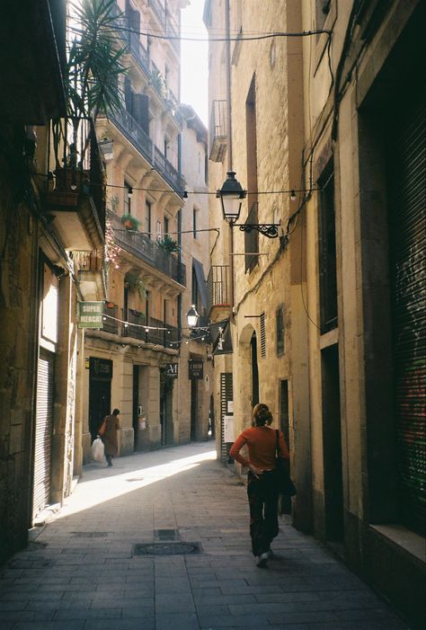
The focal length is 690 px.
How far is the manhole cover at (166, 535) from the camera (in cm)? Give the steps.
Opposite edges: (154, 535), (178, 535)
Physical size ≈ 30.7 cm
Size in pixels = 178 - 154 = 24 px
Depth = focal length * physical size / size in pixels = 690 * 30.7 / 24 = 882.6 cm
